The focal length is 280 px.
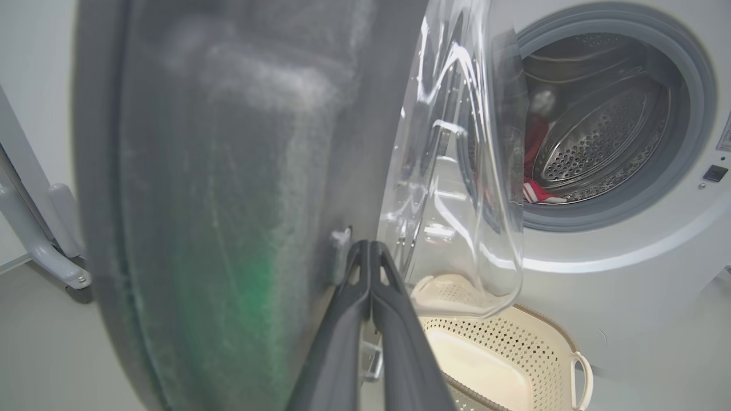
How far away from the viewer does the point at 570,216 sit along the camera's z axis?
0.484 m

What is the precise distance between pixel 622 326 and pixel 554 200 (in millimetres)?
260

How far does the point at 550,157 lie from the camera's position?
492 mm

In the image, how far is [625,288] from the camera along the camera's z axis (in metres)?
0.457

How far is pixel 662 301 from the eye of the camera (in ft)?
1.434

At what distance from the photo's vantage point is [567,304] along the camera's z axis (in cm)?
51.3

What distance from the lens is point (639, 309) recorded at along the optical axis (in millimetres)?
458

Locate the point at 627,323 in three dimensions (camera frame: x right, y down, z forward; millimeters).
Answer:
(473, 191, 477)

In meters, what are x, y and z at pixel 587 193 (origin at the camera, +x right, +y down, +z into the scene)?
(0.391, -0.042, 0.475)

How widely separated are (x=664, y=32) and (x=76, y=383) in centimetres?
91.4

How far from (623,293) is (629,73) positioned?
0.356 meters

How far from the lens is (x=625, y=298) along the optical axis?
46.2 cm

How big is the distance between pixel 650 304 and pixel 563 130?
334 millimetres

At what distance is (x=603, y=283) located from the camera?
470mm

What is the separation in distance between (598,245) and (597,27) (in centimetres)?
33.0

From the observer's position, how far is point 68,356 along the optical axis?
38.7 cm

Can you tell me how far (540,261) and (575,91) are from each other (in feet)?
0.968

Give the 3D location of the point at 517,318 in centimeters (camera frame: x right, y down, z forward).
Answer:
(28.7, 19.0, 51.5)
